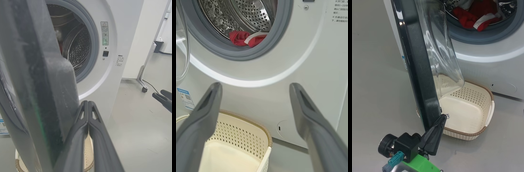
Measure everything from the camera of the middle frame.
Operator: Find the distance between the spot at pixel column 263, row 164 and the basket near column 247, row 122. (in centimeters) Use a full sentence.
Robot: From the spot at pixel column 263, row 164 to the basket near column 247, row 122 it is 14.3 cm.
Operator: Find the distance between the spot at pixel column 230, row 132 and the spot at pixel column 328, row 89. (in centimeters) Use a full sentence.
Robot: From the spot at pixel column 230, row 132 to the spot at pixel column 328, row 89 it is 31.5 cm.
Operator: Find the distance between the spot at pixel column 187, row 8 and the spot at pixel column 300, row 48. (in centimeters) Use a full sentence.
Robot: From the spot at pixel column 187, row 8 to the spot at pixel column 300, row 48 it is 32.5 cm.
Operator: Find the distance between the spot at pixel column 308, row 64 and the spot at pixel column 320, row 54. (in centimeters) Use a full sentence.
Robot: From the spot at pixel column 308, row 64 to the spot at pixel column 320, row 54 it is 3.2 cm.
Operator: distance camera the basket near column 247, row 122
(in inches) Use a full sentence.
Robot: The camera sees the basket near column 247, row 122 at a depth of 18.8 in.
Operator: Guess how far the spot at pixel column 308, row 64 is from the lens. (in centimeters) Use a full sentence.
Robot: From the lens, the spot at pixel column 308, row 64 is about 36.3 cm away.
